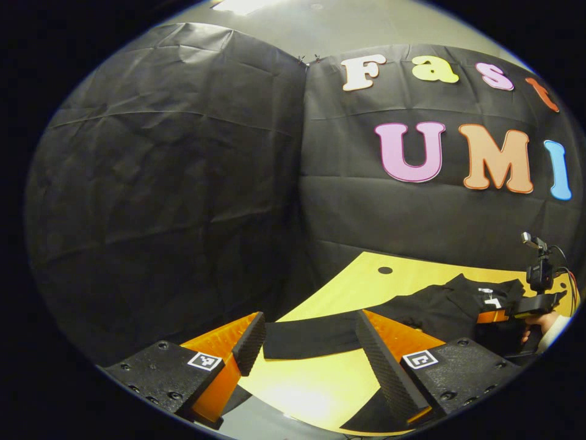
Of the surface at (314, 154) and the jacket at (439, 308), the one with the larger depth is the surface at (314, 154).
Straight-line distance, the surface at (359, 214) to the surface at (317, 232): 25.1 centimeters.
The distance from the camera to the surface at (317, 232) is 97.5 centimeters.
